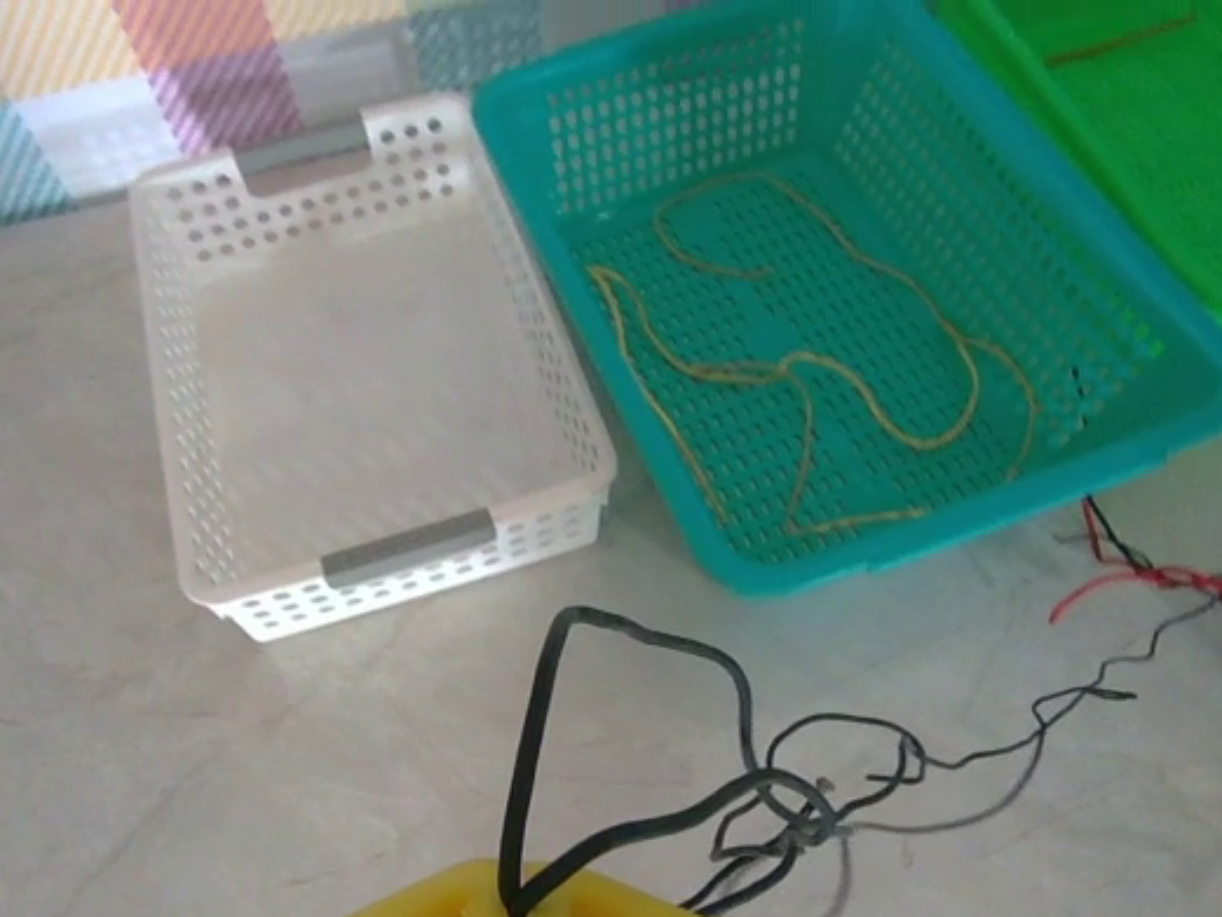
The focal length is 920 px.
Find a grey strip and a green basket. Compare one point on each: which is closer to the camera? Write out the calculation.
Grey strip: at (423, 545), depth ~ 41.4 cm
Green basket: at (1152, 87), depth ~ 61.1 cm
Comparison: 41.4 < 61.1
Closer to the camera: grey strip
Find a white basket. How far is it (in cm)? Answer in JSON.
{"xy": [381, 428], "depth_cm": 54.2}
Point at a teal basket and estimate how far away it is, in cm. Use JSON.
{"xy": [850, 99], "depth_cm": 56.7}
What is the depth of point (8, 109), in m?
0.592
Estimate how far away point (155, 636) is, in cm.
49.9
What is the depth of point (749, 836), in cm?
42.9
